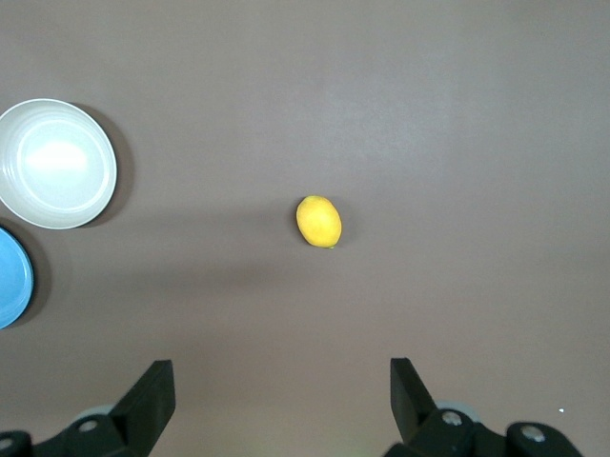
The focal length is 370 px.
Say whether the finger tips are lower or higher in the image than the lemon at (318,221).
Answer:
lower
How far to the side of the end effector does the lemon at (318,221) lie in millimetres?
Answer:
right 32 mm
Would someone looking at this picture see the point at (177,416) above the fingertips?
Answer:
no
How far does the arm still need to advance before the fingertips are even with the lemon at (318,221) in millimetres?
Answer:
about 399 mm
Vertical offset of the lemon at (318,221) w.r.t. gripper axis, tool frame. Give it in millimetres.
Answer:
up 27 mm
